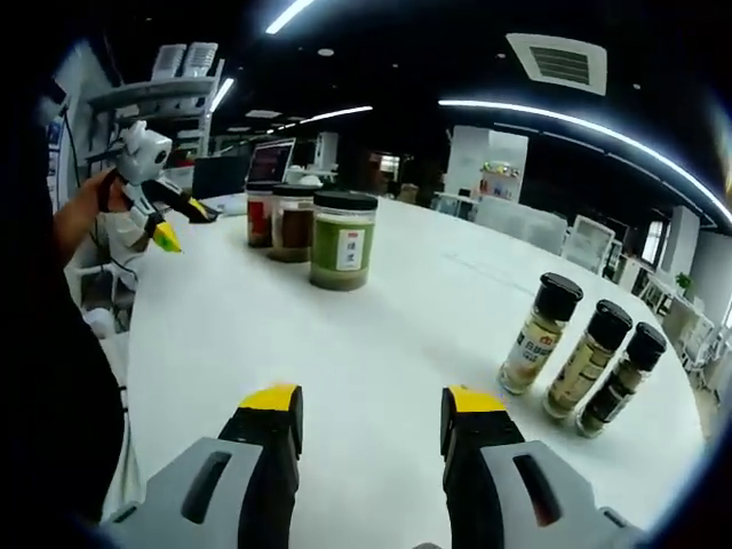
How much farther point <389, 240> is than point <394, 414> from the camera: 40.6 cm.
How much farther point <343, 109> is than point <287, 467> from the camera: 422.9 cm.
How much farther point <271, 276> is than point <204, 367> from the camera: 17.0 cm.
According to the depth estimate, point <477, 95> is 274.1 cm from the camera.
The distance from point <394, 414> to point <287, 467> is 11.6 cm.
